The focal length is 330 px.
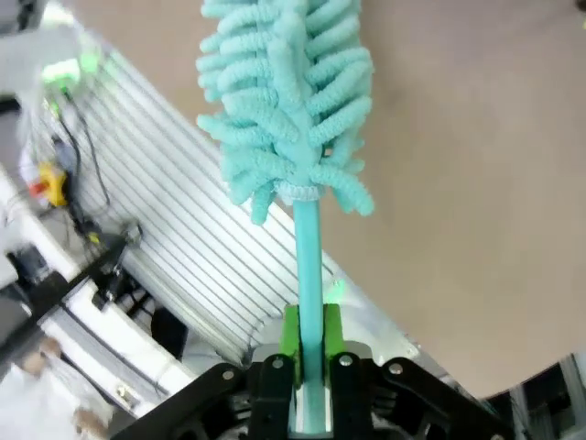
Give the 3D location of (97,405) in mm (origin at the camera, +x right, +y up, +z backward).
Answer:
(-832, -759, -1094)

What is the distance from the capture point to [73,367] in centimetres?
103.0

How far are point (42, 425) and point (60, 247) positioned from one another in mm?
916

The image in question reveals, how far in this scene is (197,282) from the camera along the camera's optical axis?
2.206 feet

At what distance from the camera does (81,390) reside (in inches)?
41.73

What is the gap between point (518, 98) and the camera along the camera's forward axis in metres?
0.237

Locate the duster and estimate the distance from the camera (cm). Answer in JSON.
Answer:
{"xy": [288, 101], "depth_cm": 9.5}

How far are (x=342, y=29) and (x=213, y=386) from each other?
4.86 inches

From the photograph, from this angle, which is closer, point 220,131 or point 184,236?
point 220,131

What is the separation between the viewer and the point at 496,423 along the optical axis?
0.226ft

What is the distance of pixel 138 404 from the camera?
3.010ft

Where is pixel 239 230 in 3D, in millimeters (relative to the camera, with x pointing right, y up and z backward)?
(-93, -4, -578)

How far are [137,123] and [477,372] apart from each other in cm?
69.8

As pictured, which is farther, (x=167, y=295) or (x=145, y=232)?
(x=167, y=295)

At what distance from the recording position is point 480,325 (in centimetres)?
36.1

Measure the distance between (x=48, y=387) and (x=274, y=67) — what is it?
154.1 centimetres

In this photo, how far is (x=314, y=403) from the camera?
0.409ft

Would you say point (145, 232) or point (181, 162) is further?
point (145, 232)
